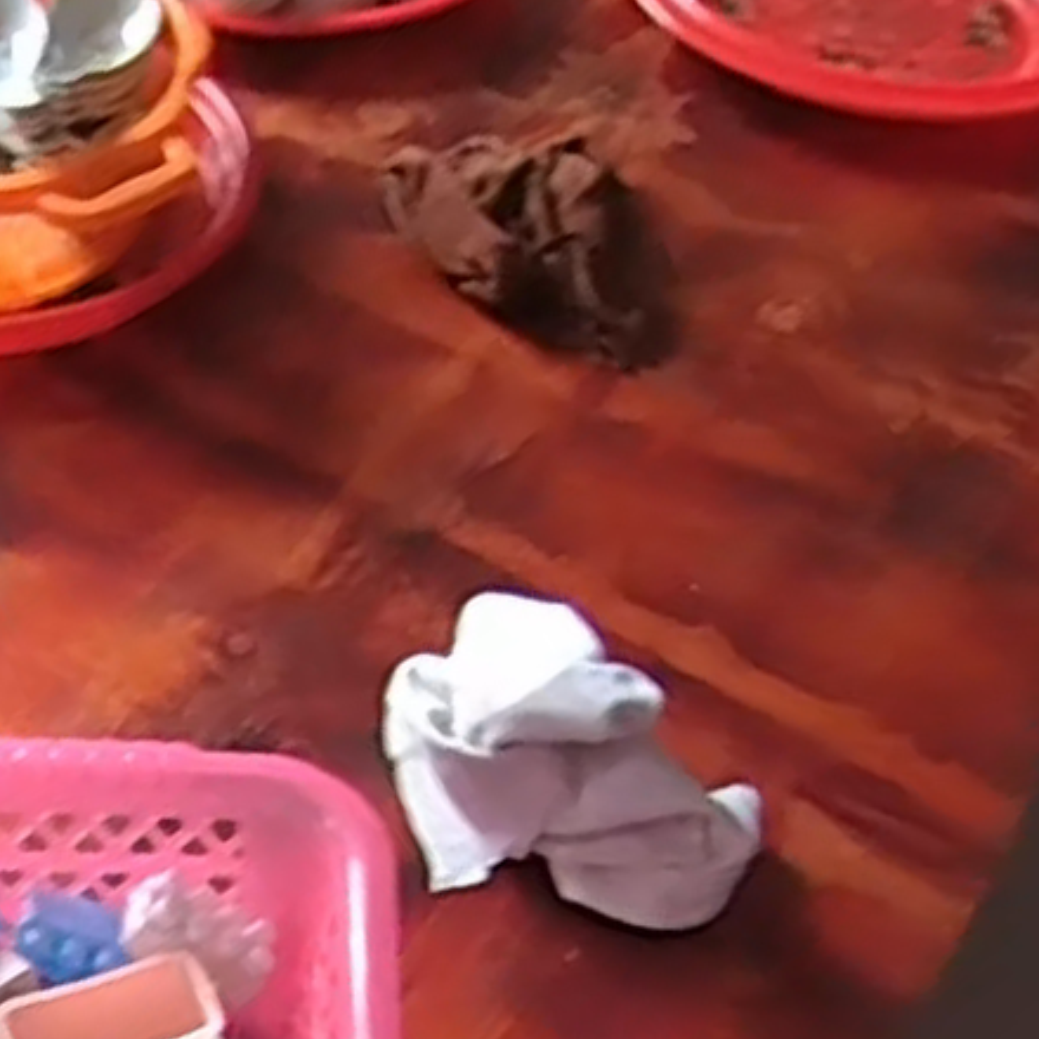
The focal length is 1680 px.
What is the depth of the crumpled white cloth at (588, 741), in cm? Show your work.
Opposite edges: (396, 794), (760, 794)
Real size ≈ 11.0 cm
Apparent size = 760 - 396 = 364 px
Distance from the camera = focal length × real size / apparent size = 1680 × 11.0 / 364 = 50.8 cm
